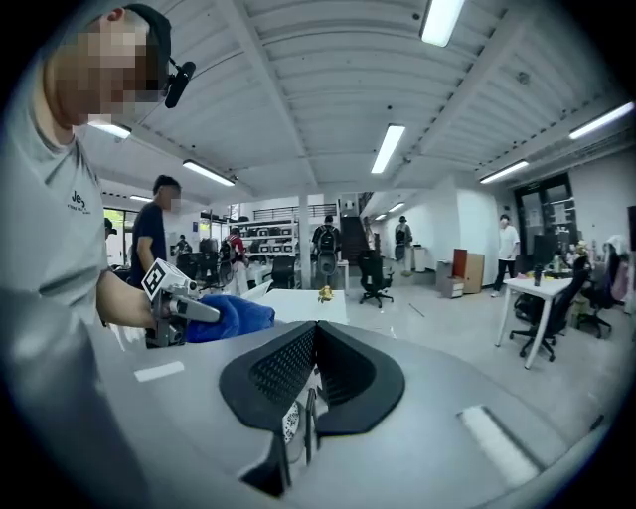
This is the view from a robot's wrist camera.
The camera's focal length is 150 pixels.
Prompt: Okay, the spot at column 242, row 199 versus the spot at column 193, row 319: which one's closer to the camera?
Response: Pretty sure it's the spot at column 193, row 319.

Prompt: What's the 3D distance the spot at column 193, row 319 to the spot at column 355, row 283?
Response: Close to 4.02 metres.

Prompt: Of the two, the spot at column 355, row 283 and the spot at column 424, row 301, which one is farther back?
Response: Probably the spot at column 355, row 283.

